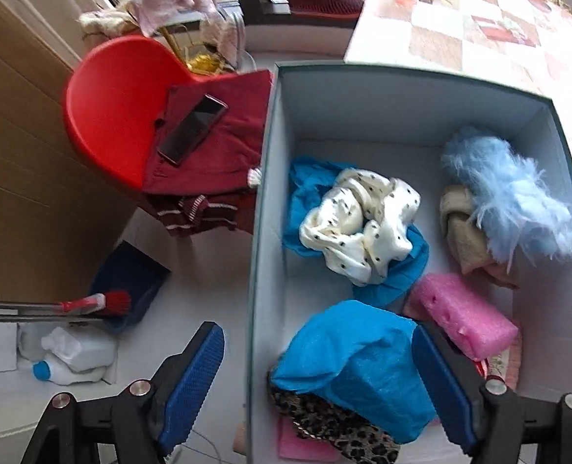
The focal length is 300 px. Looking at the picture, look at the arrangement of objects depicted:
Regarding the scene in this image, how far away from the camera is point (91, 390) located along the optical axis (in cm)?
73.4

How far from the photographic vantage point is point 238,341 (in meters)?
0.784

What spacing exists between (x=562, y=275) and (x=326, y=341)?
17.1 cm

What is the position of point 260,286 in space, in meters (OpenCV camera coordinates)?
(-0.013, 0.028, 0.154)

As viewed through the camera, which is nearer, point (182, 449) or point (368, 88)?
point (368, 88)

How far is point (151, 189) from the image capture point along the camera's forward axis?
1.777ft

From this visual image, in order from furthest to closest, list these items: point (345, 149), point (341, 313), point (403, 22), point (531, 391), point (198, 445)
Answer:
point (198, 445) → point (403, 22) → point (345, 149) → point (531, 391) → point (341, 313)

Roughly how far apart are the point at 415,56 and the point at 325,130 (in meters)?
0.155

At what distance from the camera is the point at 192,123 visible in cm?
58.5

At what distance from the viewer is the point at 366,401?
4.21 inches

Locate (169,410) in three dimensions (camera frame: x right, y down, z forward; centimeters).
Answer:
(-3.2, 4.7, 6.6)

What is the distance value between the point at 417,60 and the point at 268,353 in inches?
12.52

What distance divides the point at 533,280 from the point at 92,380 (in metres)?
1.143

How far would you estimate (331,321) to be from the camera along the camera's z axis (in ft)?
0.399

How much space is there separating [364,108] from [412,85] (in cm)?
4.3

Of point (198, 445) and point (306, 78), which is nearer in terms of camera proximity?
point (306, 78)

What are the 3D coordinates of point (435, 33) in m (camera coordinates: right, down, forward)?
(0.172, -0.246, 0.273)

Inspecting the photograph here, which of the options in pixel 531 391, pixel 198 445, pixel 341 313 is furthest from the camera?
pixel 198 445

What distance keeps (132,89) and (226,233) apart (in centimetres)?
48.4

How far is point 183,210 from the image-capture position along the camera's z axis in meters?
0.553

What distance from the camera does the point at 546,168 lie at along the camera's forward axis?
0.513 feet

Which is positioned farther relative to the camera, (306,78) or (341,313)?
(306,78)

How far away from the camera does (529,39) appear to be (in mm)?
252
